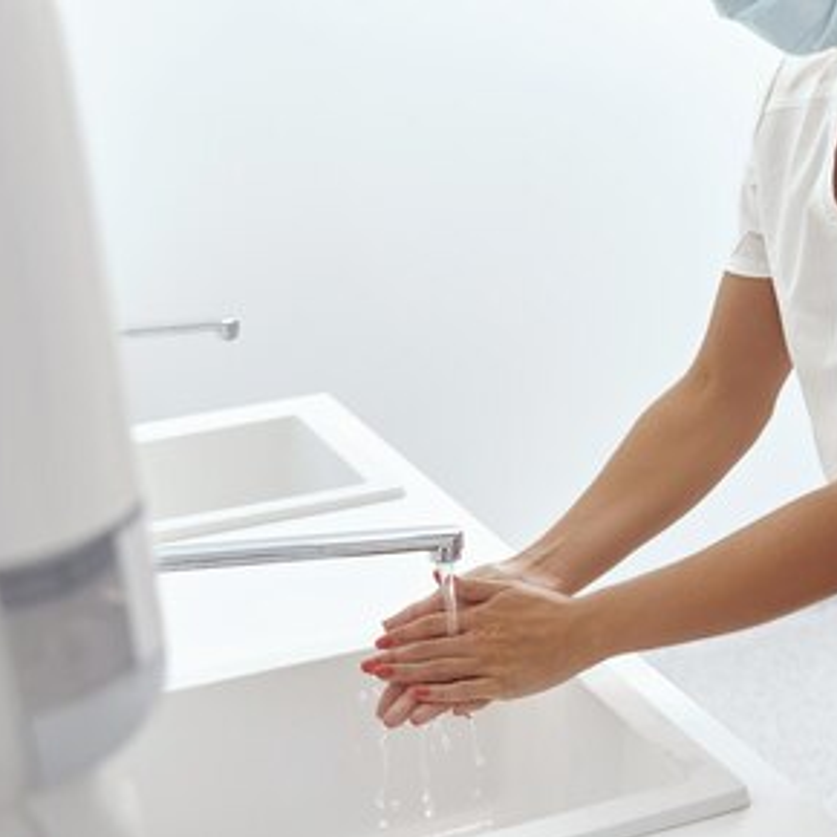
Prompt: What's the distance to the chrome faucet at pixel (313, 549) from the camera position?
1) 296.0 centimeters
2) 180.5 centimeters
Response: 2

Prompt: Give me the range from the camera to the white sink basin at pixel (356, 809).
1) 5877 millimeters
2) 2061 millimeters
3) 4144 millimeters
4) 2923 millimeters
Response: 2

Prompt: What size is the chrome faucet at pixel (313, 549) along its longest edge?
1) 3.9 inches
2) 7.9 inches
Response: 2

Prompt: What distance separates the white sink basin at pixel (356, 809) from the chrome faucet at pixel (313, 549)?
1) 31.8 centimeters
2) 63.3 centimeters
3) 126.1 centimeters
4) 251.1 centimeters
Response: 1

